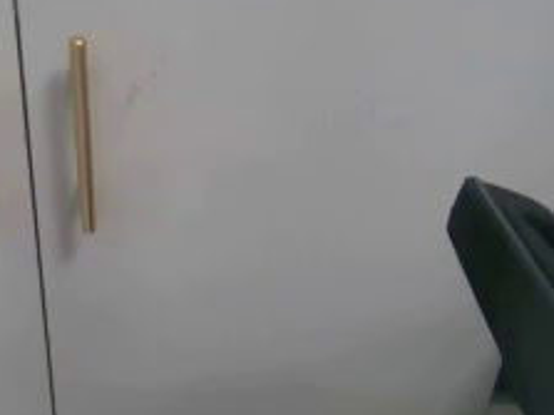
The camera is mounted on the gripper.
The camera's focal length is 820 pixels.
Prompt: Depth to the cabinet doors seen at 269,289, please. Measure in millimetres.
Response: 601 mm

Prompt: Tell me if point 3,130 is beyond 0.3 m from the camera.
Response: yes

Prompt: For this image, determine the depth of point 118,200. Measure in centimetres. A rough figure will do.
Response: 53 cm

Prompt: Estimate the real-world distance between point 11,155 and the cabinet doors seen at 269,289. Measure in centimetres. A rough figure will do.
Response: 21 cm

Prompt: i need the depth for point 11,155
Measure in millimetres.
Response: 491 mm

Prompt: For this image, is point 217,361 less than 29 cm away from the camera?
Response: no

